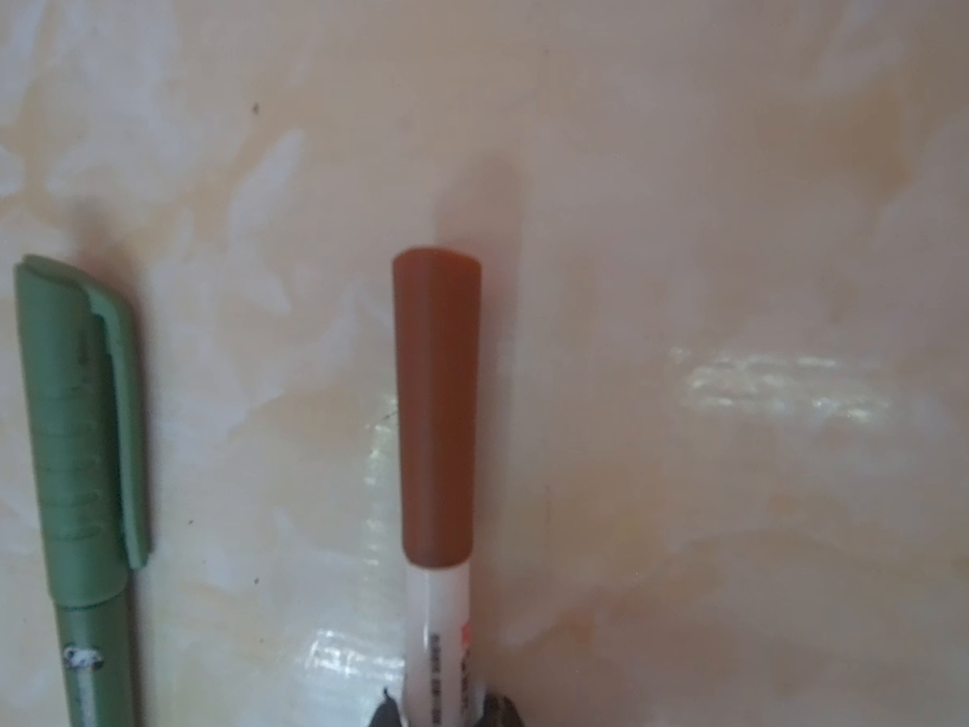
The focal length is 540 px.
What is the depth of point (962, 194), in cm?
6.7
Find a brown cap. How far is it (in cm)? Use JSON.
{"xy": [430, 485], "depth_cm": 7.8}
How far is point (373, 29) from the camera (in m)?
0.08
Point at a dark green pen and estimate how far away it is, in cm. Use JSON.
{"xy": [75, 317], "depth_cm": 9.0}
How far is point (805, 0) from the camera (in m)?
0.07
